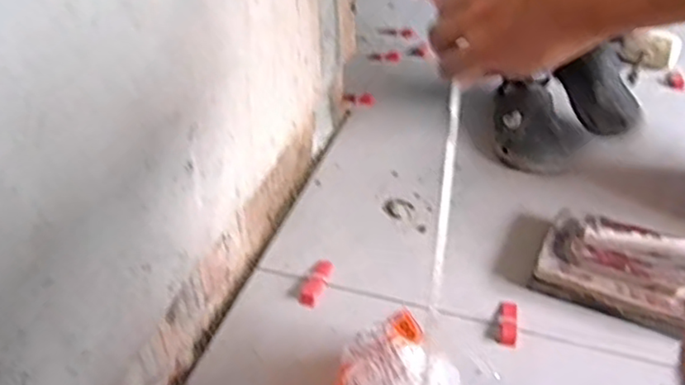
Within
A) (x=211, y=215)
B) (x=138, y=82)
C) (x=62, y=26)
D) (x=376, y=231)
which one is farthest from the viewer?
(x=376, y=231)

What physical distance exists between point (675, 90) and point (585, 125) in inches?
13.57

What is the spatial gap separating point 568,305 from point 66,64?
68.9 cm

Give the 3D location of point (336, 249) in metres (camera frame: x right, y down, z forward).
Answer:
(-0.009, 0.087, 0.971)

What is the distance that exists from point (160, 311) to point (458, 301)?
0.399 m

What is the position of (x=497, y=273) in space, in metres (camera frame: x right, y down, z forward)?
(0.222, 0.117, 0.936)

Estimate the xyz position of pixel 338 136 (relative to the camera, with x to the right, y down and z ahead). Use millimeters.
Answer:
(-9, -103, 1229)

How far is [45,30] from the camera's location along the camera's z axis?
468mm

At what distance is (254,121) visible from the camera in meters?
0.837

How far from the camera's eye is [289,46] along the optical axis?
3.000 feet

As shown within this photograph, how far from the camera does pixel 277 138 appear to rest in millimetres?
928

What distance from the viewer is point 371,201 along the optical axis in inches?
41.92

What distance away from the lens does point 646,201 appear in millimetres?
1084

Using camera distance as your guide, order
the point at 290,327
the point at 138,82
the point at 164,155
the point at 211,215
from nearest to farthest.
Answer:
the point at 138,82 < the point at 164,155 < the point at 211,215 < the point at 290,327

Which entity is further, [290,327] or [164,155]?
[290,327]

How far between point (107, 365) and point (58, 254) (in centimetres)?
15.1

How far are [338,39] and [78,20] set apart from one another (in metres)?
0.655

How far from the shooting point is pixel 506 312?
2.840 feet

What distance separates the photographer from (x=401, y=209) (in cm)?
104.6

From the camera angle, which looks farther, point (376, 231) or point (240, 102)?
point (376, 231)

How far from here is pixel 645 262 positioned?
875 millimetres

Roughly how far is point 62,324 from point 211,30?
330 mm

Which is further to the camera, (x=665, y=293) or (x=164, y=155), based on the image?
(x=665, y=293)
